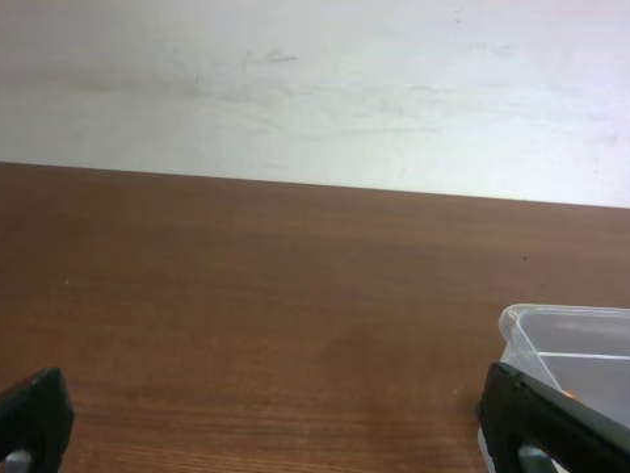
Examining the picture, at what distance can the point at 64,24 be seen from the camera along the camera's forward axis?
52.3 cm

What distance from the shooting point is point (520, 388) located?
85 mm

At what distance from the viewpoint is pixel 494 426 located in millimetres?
93

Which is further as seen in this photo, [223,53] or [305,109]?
[305,109]

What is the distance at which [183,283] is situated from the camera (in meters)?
0.401

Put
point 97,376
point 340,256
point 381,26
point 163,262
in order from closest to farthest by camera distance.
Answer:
point 97,376, point 163,262, point 340,256, point 381,26

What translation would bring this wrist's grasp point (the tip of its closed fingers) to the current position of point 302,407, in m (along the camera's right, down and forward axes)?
(0.000, 0.085, 0.200)

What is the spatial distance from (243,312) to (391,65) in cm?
37.7

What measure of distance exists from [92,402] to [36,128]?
0.486 m

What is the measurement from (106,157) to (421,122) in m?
0.457

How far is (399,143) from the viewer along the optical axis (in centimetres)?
60.9

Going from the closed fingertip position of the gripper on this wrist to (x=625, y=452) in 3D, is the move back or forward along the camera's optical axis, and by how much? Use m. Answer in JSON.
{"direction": "back", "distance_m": 0.033}

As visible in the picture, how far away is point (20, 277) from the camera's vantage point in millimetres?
381

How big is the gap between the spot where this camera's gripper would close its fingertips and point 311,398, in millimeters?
223

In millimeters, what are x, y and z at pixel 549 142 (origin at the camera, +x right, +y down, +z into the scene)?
(320, -129, 610)

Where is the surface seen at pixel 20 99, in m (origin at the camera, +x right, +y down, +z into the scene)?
(-0.418, -0.195, 0.568)

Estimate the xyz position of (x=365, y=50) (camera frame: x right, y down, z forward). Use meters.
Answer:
(0.063, -0.236, 0.548)

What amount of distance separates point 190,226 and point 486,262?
0.339m

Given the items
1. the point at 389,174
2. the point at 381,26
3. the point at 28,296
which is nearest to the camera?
the point at 28,296

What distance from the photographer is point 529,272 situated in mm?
478

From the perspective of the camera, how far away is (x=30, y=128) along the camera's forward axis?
58.8 centimetres

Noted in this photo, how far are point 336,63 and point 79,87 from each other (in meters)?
0.353

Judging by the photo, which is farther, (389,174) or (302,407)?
(389,174)

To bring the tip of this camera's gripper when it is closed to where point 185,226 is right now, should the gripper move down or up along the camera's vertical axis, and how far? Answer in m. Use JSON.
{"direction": "up", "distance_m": 0.046}

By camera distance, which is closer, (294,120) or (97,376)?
(97,376)

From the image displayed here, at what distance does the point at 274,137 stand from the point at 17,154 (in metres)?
0.393

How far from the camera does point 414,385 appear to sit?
1.061ft
